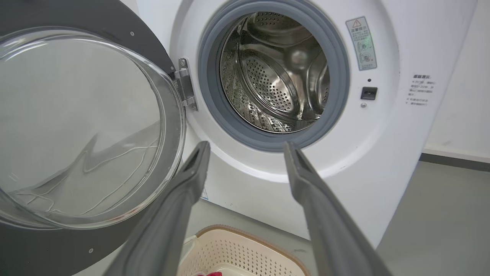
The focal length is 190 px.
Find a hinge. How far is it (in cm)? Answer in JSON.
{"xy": [182, 82], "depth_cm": 48.7}
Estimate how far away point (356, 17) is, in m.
0.281
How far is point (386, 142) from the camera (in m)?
0.329
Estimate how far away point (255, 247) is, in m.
0.474
